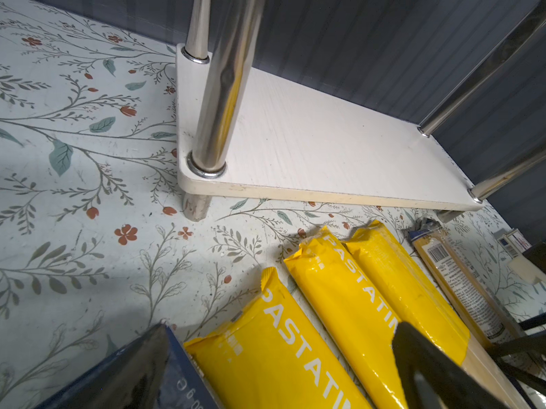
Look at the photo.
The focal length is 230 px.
1. Tell me the distance from the camera to the point at [142, 162]. Reply in plain English.
Close to 23.8 cm.
2. Is the point at [475, 243] set back farther from the camera than the point at [369, 276]? True or false?
true
3. Tell me the distance from the viewpoint to the point at [128, 229]. Reply in plain English.
Somewhere near 19.7 cm.
4. is the camera less than 20 cm away from the point at [32, 40]
True or false?
false
5. Give me the range from the camera to the point at [105, 344]. Reply in plain English.
Approximately 15.2 cm.
6. Where along the depth axis is the point at [47, 309], counting from the camera? Reply in plain English.
Looks like 15.0 cm.
7. The point at [369, 276] is how far from the point at [475, 243]? Reply in plain English.
Estimated: 33.9 cm.
